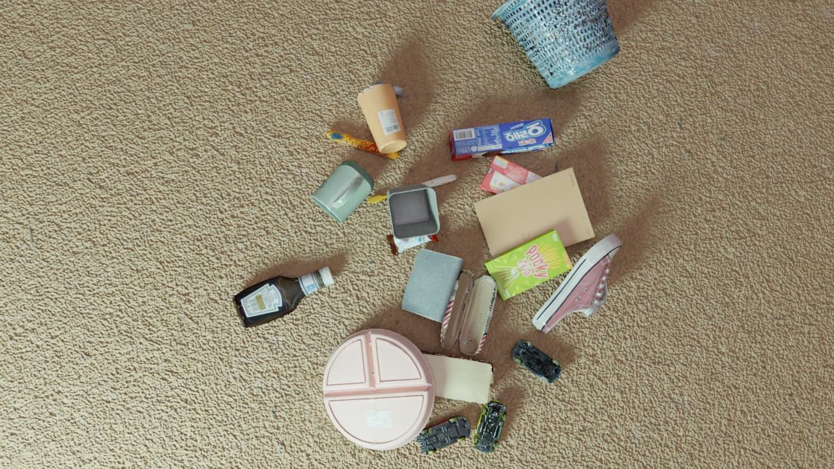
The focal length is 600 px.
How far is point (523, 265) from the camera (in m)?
1.185
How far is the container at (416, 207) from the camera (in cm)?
116.2
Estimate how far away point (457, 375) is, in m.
1.117
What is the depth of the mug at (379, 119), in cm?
119.7
